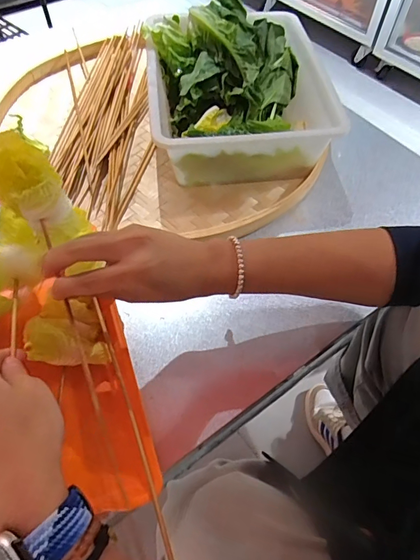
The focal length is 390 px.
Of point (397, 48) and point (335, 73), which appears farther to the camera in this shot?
point (335, 73)

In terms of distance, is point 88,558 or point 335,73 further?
point 335,73

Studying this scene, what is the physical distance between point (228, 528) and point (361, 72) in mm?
1901

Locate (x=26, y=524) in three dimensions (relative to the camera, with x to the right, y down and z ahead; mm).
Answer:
(-103, 137, 224)

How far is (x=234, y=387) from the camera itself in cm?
39.4

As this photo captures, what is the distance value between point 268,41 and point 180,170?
0.791 ft

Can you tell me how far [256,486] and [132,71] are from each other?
2.184 ft

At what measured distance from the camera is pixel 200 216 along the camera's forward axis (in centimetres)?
50.4

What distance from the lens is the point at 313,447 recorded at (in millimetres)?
883

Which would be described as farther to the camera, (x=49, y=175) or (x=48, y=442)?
(x=49, y=175)

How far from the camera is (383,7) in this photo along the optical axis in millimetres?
1511

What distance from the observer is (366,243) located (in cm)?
34.5

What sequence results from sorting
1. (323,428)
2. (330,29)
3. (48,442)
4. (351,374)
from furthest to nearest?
(330,29) → (323,428) → (351,374) → (48,442)

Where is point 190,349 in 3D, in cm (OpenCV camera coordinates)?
(-2.0, 7.2, 41.0)

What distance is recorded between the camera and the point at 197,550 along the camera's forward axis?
1.140ft

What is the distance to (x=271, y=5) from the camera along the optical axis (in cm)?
193.5

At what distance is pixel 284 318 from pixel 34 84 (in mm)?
574

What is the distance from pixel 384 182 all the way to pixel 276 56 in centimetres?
24.0

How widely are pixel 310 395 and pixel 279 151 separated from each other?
604mm

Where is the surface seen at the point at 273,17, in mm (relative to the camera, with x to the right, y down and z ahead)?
(96, -403, 585)

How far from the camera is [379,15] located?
1549mm

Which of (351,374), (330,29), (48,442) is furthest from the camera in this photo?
(330,29)

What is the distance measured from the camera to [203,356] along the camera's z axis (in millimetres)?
407
